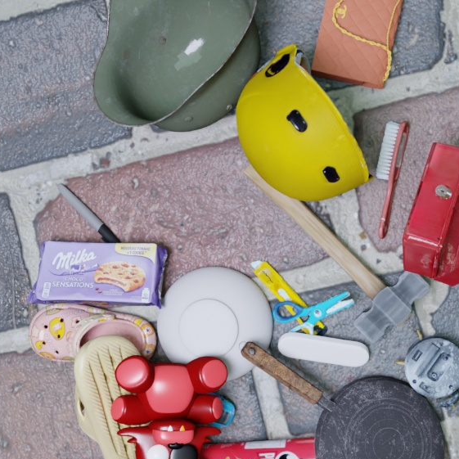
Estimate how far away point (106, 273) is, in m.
1.092
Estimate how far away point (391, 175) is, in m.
1.078
